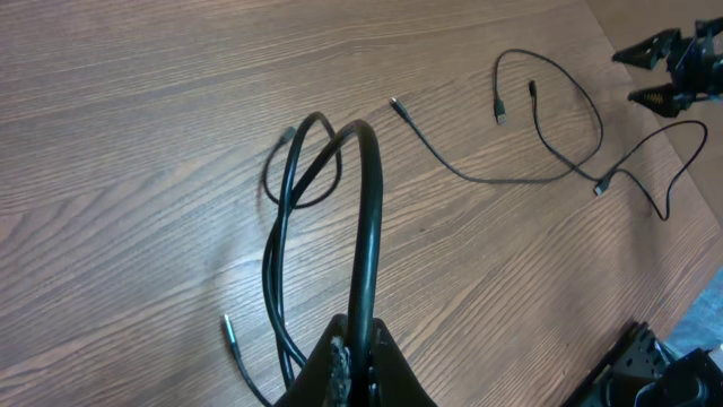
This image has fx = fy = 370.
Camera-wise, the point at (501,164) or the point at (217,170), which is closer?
the point at (217,170)
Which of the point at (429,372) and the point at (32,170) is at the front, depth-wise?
the point at (32,170)
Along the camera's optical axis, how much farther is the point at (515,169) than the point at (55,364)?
about 0.281 m
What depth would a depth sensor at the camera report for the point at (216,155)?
about 0.415 m
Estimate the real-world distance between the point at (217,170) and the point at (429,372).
about 0.343 m
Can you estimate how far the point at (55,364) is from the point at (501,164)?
about 0.590 m
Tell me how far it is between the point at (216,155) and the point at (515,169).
about 0.450 m
